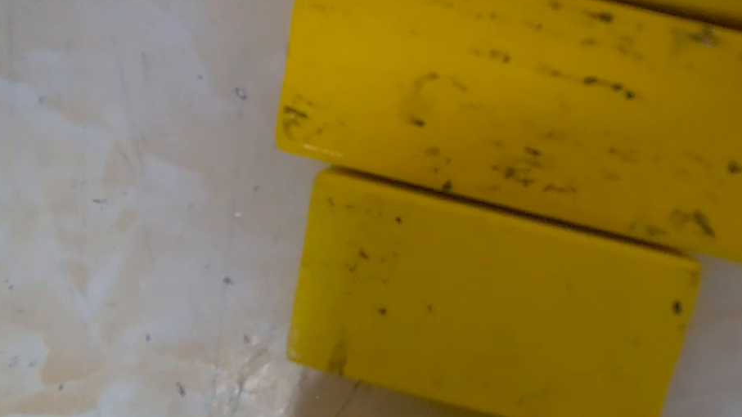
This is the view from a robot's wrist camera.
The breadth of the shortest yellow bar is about 3.0 cm.
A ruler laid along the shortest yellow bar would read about 6.0 cm.
